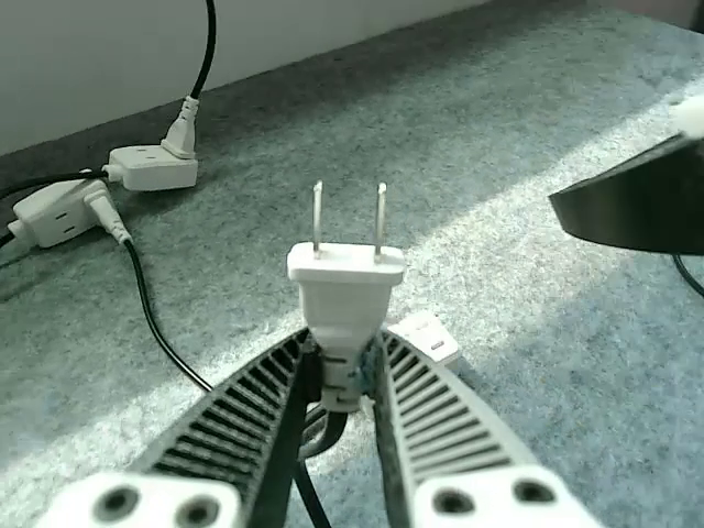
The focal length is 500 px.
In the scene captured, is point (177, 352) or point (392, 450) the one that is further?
point (177, 352)

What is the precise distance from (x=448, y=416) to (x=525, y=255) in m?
0.218

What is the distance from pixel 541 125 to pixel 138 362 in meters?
0.335

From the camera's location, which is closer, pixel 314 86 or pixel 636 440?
pixel 636 440

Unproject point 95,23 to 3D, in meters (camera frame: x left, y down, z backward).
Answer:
(0.191, -0.179, -0.370)

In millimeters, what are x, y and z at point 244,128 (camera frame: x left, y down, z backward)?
(87, -110, -403)

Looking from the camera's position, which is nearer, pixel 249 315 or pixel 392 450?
pixel 392 450

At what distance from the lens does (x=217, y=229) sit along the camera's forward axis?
0.314 meters

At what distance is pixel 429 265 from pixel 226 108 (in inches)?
9.74

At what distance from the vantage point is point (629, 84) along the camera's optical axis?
441 millimetres

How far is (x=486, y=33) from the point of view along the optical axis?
1.759 feet

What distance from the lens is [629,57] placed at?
48.0 centimetres

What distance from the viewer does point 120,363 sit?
24.3 cm

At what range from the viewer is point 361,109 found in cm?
42.1

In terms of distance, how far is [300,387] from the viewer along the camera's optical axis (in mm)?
113

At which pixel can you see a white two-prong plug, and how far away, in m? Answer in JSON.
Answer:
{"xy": [347, 288], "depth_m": 0.109}

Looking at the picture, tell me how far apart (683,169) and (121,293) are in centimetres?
26.6

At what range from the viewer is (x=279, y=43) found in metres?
0.469
